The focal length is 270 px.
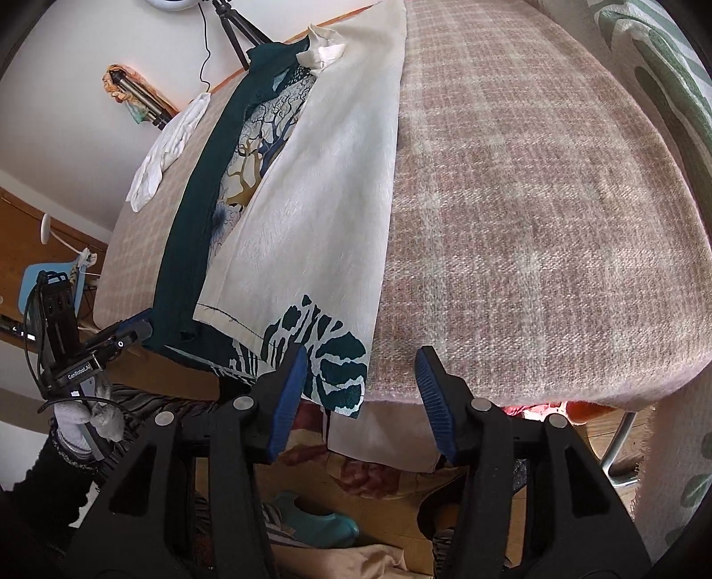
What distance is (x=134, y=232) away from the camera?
0.411 meters

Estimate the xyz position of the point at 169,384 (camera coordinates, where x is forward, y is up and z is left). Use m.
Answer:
(0.872, -0.421, 0.765)

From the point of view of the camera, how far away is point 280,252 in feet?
0.578

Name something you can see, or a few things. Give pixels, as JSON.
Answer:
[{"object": "tripod", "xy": [239, 51]}]

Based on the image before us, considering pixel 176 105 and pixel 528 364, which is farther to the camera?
pixel 176 105

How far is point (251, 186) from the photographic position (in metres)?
0.219

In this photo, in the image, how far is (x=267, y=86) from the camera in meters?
0.276

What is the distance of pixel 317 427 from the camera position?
0.518m

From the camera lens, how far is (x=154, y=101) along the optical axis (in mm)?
492

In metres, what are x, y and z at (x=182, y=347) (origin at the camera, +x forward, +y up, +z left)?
(0.201, -0.058, 0.154)

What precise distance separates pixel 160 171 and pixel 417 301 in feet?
1.699

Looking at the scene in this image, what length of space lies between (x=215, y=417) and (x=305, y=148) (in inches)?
7.21

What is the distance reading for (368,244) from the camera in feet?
0.483

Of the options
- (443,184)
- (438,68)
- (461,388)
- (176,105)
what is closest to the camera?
(461,388)

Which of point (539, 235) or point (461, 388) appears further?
point (539, 235)

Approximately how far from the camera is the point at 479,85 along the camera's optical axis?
14.9 cm

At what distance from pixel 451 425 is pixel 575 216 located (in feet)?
0.384

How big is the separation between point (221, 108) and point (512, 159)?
0.488 metres
